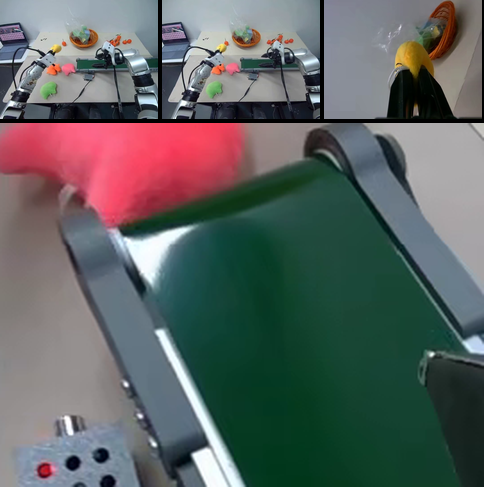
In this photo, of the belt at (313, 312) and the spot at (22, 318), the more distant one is the spot at (22, 318).
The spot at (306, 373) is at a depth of 8.3 inches.
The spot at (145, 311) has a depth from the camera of 8.5 inches.
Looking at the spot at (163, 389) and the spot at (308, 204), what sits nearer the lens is the spot at (163, 389).
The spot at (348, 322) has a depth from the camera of 8.7 inches.
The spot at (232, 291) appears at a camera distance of 8.8 inches.
